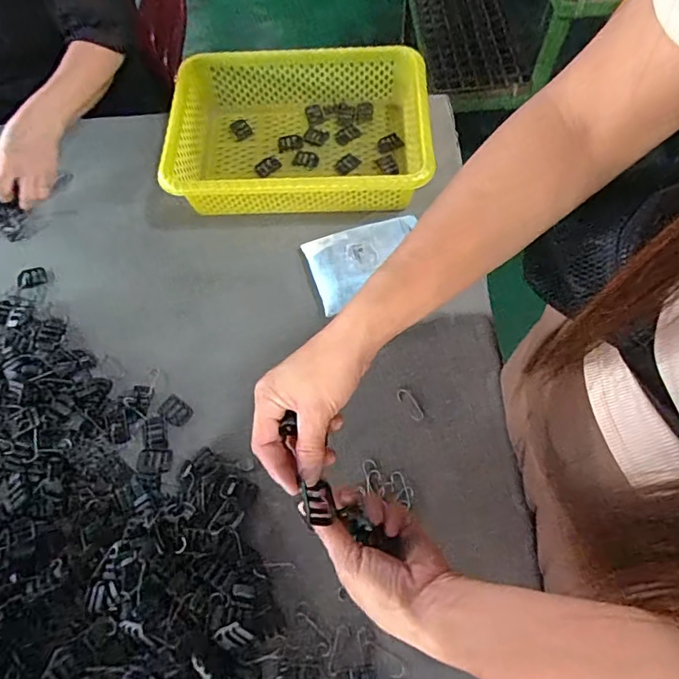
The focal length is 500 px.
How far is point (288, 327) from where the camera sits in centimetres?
63.5

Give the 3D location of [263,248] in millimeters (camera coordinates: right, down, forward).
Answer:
(-105, -126, 686)

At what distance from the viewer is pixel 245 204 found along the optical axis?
0.669 metres

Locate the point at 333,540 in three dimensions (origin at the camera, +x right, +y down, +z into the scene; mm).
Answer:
(-4, 140, 352)

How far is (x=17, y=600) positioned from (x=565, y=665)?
1.627 ft

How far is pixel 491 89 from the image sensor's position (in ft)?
4.183

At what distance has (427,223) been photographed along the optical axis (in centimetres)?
34.6

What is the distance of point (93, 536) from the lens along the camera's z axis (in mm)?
537

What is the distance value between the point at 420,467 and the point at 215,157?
542mm

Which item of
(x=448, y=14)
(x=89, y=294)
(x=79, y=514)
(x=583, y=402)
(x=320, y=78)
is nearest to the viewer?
(x=583, y=402)

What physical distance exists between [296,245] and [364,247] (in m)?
0.101

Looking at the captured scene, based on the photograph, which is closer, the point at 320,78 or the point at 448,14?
the point at 320,78

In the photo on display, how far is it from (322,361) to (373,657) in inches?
13.05

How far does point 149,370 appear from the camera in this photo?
61.8cm

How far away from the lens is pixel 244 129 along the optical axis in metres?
0.774

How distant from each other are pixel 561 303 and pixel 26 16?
0.972 metres

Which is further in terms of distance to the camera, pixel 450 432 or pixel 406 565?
pixel 450 432

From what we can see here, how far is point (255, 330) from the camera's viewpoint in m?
0.633

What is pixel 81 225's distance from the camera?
2.368 feet

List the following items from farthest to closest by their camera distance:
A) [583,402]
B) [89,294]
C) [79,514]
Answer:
[89,294], [79,514], [583,402]

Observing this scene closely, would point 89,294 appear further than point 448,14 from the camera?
No

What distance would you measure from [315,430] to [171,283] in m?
0.397

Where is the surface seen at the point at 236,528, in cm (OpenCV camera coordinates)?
(-10.9, 20.0, 53.5)
